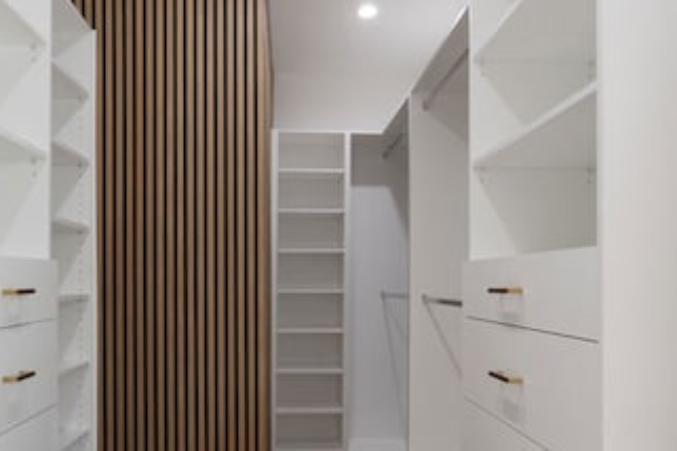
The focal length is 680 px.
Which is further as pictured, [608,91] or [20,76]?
[20,76]

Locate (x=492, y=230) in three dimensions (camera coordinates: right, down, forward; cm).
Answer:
(45, 2, 202)

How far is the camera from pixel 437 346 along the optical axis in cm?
358

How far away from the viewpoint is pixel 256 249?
2.75 meters

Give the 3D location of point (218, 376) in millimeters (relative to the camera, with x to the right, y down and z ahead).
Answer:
(-490, 614, 2689)

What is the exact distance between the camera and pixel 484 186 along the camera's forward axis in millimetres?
2046

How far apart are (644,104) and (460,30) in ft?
5.31

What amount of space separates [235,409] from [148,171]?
1025 millimetres

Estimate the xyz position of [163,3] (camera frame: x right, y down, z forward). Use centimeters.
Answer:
(-71, -89, 283)

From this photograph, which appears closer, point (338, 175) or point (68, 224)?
point (68, 224)

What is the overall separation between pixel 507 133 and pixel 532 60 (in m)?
0.23

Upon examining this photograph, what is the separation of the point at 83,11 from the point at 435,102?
177cm

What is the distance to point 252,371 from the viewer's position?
270 centimetres

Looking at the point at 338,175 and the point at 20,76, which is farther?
the point at 338,175

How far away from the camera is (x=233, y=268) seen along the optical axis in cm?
274

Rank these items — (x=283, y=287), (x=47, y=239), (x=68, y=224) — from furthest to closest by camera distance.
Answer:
(x=283, y=287) > (x=68, y=224) > (x=47, y=239)

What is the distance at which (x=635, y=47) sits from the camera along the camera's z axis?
1.31 m

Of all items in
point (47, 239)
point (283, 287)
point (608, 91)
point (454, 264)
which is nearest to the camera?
point (608, 91)

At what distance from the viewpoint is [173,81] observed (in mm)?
2802

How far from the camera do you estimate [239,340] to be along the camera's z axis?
2.70 m

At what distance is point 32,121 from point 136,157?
2.42ft

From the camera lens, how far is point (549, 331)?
1.45m

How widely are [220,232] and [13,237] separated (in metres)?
0.90
